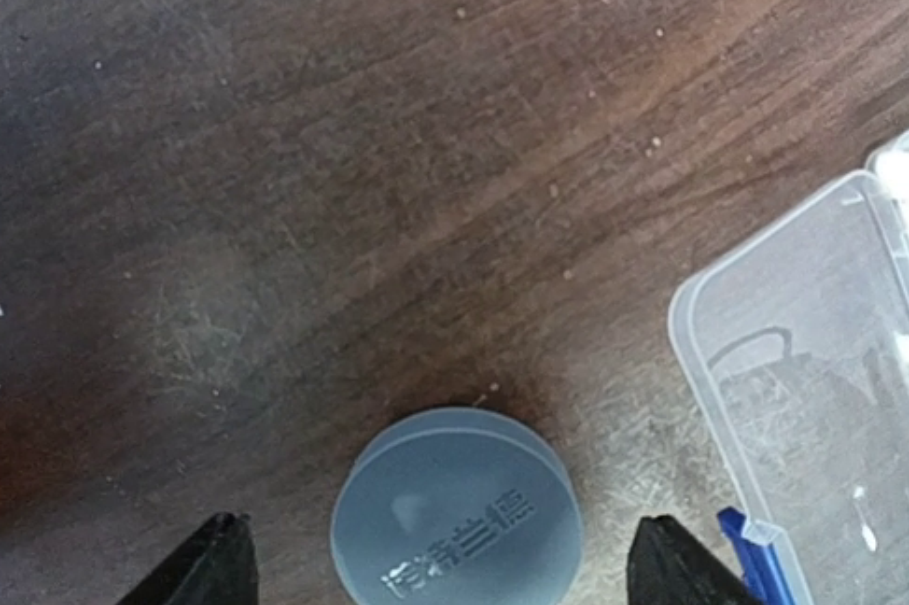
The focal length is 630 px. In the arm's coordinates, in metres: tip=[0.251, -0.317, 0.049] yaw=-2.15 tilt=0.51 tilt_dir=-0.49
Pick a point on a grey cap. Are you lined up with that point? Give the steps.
Grey cap: pixel (454, 516)
Spot straight below the gripper: (448, 510)
Offset right in the picture: about 0.001 m
Offset up in the picture: about -0.002 m
Picture right, in the arm's axes = (cos(yaw), sin(yaw)) = (cos(-2.15), sin(-2.15)) = (-0.547, -0.837)
Picture up, in the arm's axes = (-sin(yaw), cos(yaw)) = (0.837, -0.547)
Move = offset right * picture right + offset up * picture up = 0.001 * (-0.547, -0.837) + (-0.002) * (0.837, -0.547) = (-0.002, 0.000) m
Target = tip + move = (0.251, -0.317) + (-0.002, 0.000) = (0.249, -0.317) m
Distance to move = sqrt((-0.002)^2 + 0.000^2) = 0.002 m
Lined up (within 0.02 m)? 0.002 < 0.02, so yes
